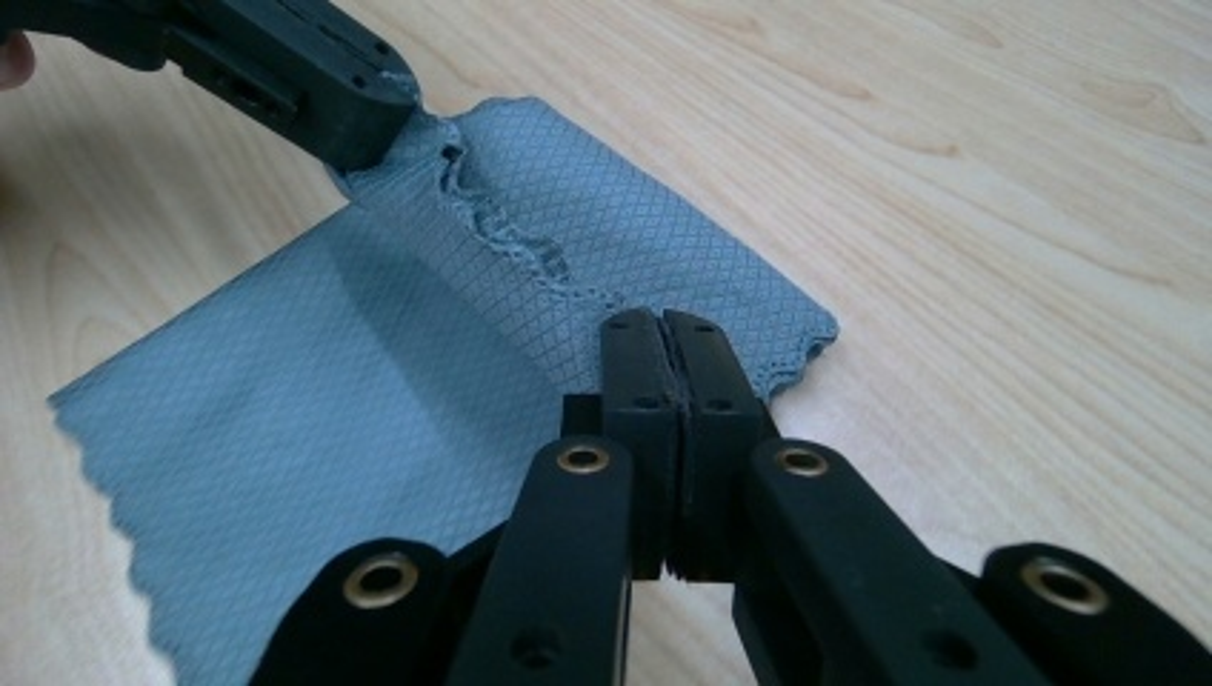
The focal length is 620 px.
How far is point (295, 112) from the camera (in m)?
0.125
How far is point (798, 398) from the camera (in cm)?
14.5
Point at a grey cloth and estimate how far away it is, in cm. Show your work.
Position in the image: (327, 418)
Endpoints: (114, 517), (688, 203)
Span in pixels = √((688 − 114)² + (517 − 203)²) = 654 px
Actual span ≈ 14.4 cm
Depth = focal length × actual span ÷ span in pixels = 620 × 14.4 ÷ 654 = 13.7 cm
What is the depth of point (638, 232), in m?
0.135
